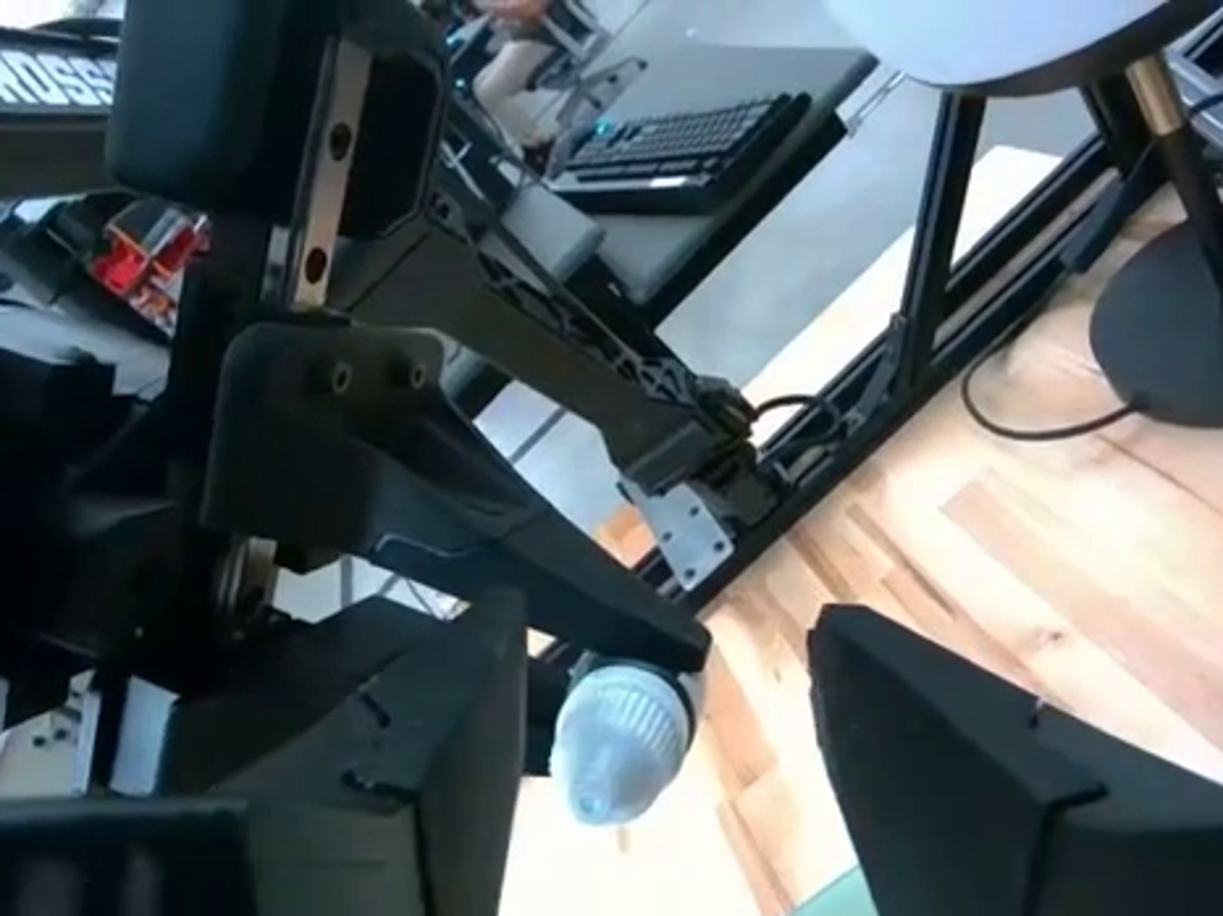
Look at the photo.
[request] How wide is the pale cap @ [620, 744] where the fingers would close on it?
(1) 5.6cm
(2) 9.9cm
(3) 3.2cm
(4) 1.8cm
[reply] (4)
